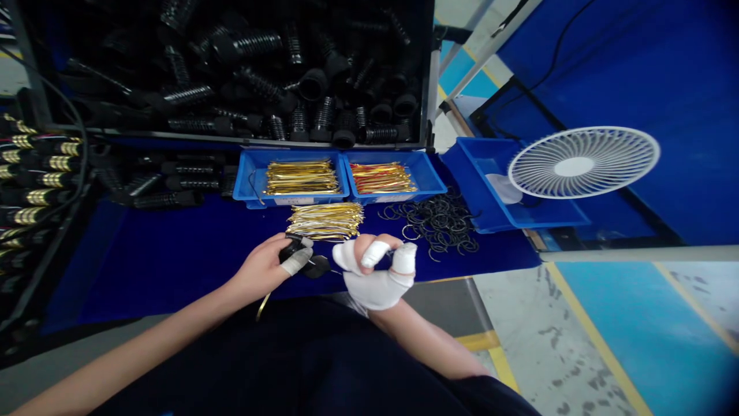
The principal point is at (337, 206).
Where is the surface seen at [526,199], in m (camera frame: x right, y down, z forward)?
(0.457, -0.023, 0.435)

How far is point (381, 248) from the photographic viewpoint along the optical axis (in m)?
0.196

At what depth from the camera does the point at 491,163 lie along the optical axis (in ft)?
1.748

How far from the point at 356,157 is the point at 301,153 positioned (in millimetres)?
122

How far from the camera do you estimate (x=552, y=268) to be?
64.01 inches

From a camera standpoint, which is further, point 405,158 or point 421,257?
point 405,158

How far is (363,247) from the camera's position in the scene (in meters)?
0.209

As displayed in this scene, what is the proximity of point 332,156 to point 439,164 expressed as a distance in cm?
29.7

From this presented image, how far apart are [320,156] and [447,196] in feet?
1.050

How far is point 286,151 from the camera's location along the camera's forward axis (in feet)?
1.224

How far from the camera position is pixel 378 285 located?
0.659 ft

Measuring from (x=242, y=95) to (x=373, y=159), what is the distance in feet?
0.937

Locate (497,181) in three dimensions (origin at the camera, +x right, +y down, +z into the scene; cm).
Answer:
(39.8, -8.5, 44.6)

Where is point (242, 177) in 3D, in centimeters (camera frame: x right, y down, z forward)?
(-17.5, -7.2, 32.9)

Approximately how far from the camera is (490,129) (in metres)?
0.556

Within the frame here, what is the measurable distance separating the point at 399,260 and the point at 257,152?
36.5 cm

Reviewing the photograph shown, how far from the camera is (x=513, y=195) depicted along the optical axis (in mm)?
434

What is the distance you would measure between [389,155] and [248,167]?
31.0cm

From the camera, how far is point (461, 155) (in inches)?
16.85
